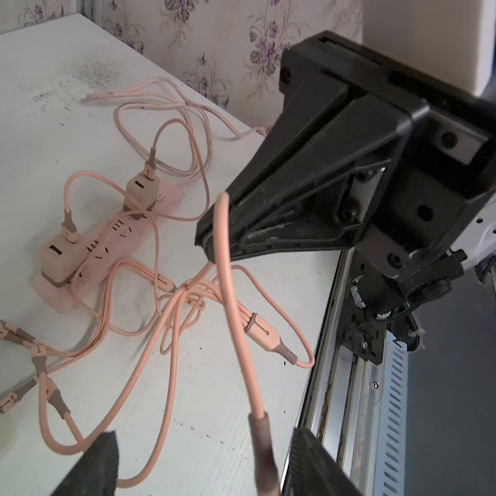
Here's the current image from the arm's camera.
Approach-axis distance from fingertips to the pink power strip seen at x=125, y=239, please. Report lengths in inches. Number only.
11.5

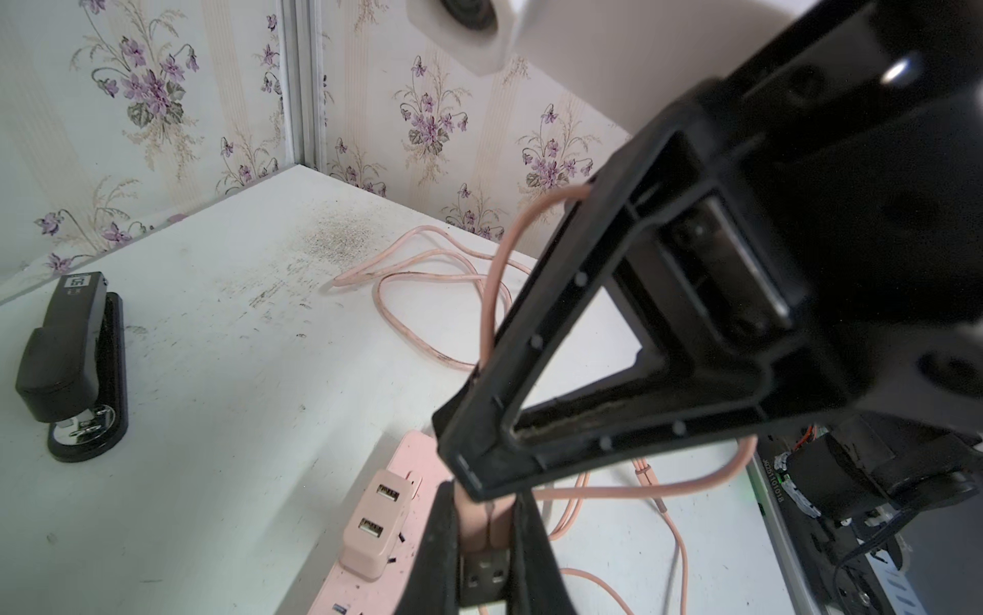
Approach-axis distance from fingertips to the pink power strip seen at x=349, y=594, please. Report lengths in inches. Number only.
1.7

